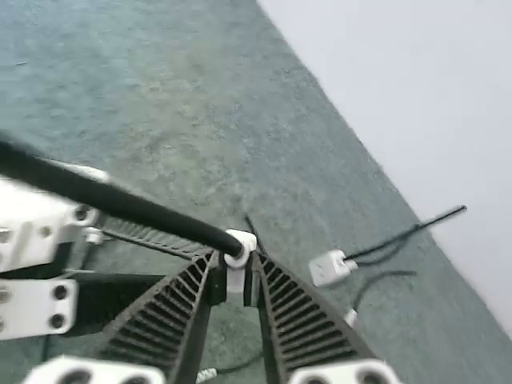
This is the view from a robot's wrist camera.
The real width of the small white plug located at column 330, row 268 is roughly 3 cm.
